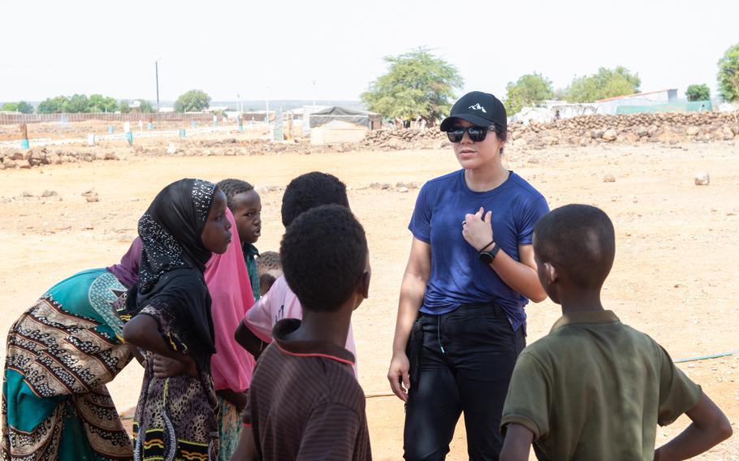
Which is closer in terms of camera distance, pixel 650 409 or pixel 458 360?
pixel 650 409

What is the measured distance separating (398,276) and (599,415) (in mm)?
7270

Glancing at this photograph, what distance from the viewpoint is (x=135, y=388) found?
607 cm

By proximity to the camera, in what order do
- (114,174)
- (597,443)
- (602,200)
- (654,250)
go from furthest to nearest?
(114,174), (602,200), (654,250), (597,443)

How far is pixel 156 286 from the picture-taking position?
2.93 m

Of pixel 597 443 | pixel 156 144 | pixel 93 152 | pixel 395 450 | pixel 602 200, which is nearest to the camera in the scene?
pixel 597 443

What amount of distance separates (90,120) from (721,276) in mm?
68203

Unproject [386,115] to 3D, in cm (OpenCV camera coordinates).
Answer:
(131, -863, 6091)

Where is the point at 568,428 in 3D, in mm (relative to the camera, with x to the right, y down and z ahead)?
(539, 537, 2201)

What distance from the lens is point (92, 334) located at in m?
3.28

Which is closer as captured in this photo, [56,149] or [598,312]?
[598,312]

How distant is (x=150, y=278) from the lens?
2.97 meters

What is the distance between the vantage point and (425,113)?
5938 cm

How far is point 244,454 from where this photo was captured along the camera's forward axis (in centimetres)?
233

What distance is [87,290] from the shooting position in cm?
325

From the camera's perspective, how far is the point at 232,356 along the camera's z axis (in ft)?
10.6

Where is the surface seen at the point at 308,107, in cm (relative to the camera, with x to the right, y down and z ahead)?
(-487, -991, 6531)

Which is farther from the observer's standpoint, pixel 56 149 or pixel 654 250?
pixel 56 149

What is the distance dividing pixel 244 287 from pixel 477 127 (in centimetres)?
118

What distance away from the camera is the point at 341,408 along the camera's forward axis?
2027mm

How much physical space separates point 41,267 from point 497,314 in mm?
8722

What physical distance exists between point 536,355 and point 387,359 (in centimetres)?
446

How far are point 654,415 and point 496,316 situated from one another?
101cm
